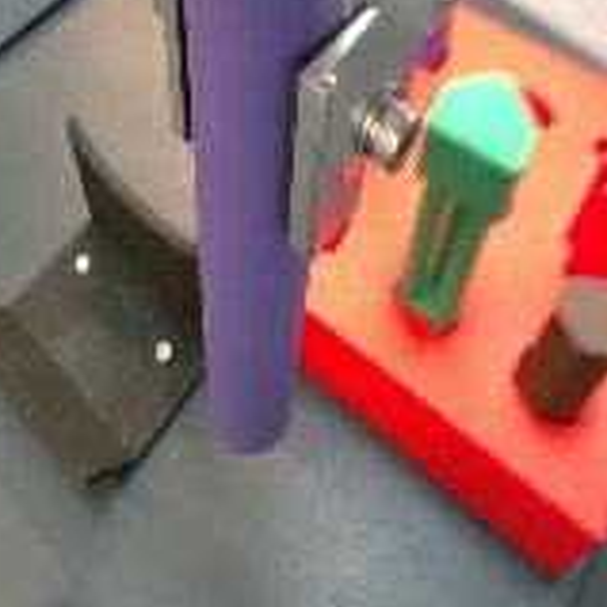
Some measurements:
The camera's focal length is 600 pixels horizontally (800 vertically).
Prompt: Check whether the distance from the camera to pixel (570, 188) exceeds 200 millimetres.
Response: yes

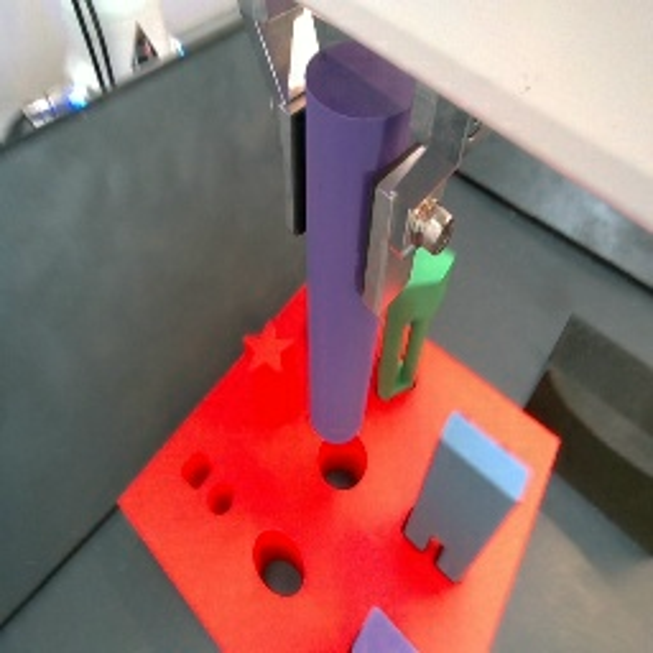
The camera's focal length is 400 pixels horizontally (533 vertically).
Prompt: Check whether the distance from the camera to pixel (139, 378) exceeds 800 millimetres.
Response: no

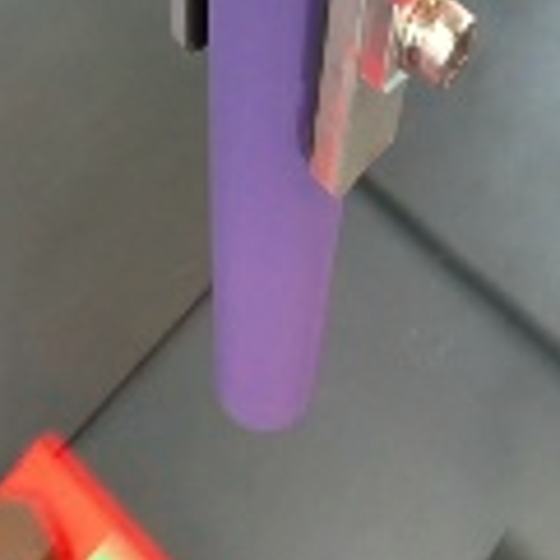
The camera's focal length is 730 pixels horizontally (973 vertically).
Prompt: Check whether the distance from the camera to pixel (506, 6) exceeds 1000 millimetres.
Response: no

